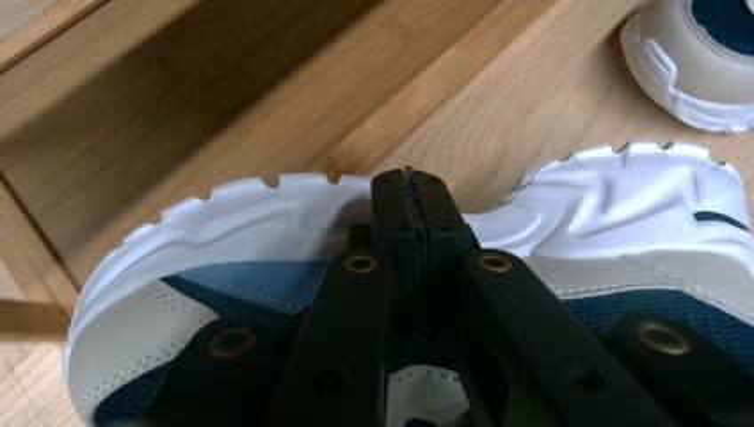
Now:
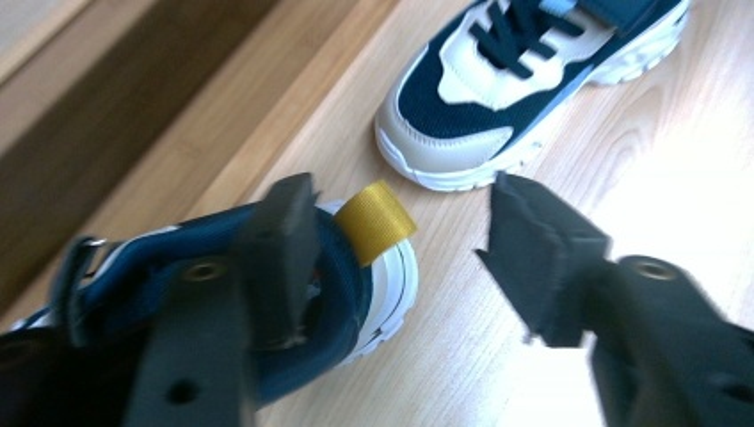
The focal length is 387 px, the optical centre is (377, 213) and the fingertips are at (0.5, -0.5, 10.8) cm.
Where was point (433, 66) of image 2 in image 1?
out of view
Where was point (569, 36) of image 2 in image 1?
out of view
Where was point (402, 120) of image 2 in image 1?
[697, 25]
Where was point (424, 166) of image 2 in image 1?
[697, 86]
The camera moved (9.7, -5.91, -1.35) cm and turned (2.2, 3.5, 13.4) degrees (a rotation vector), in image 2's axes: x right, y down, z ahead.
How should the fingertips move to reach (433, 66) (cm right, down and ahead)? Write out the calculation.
Same point in image 1: out of view, so can't triangulate
Depth by eye ≈ 20.3 cm
Right of the camera = (x - centre x) · depth / focal length = (433 - 377) · 20.3 / 387 = 2.9 cm
Down from the camera = (y - centre y) · depth / focal length = (66 - 213) · 20.3 / 387 = -7.7 cm
From the fingertips = (right, down, depth) - fingertips = (2.9, -7.7, 20.3) - (0.5, -0.5, 10.8) = (2.4, -7.2, 9.5) cm
Between the fingers? no
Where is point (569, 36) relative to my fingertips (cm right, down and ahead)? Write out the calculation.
Same point in image 1: out of view, so can't triangulate
Depth by eye ≈ 19.4 cm
Right of the camera ≈ 9.8 cm
Down from the camera ≈ -9.0 cm
From the fingertips = (right, down, depth) - fingertips = (9.8, -9.0, 19.4) - (0.5, -0.5, 10.8) = (9.3, -8.5, 8.6) cm
Between the fingers? no
